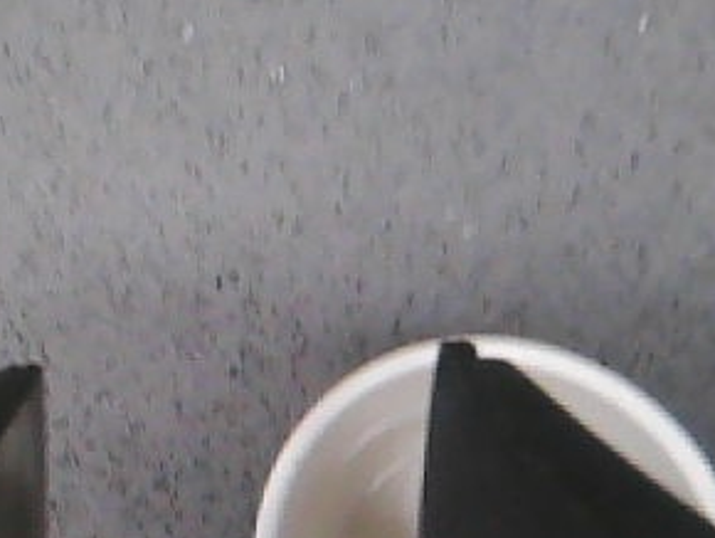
**Question:** Estimate the camera's range to the surface at 551,99.
1) 8.3 centimetres
2) 17.7 centimetres
3) 37.7 centimetres
**Answer:** 3) 37.7 centimetres

**Question:** Find the depth of the surface at 563,304.
1) 35.7 centimetres
2) 17.3 centimetres
3) 73.9 centimetres
**Answer:** 1) 35.7 centimetres

**Question:** Compute the depth of the surface at 412,57 in camera coordinates.
1) 136.2 centimetres
2) 38.4 centimetres
3) 89.3 centimetres
4) 58.6 centimetres
**Answer:** 2) 38.4 centimetres

**Question:** The surface at 622,161 is how far from the camera?
1) 57.7 centimetres
2) 36.9 centimetres
**Answer:** 2) 36.9 centimetres

**Question:** How far into the scene is the surface at 6,70, counting from the camera?
1) 26.1 centimetres
2) 11.5 centimetres
3) 39.3 centimetres
4) 17.3 centimetres
**Answer:** 3) 39.3 centimetres

**Question:** What is the depth value of the surface at 131,75?
1) 38.9 centimetres
2) 6.3 centimetres
3) 11.5 centimetres
4) 21.1 centimetres
**Answer:** 1) 38.9 centimetres

**Question:** Tell me how far into the scene the surface at 260,477 sits, measured from the camera.
1) 24.4 centimetres
2) 34.7 centimetres
**Answer:** 2) 34.7 centimetres

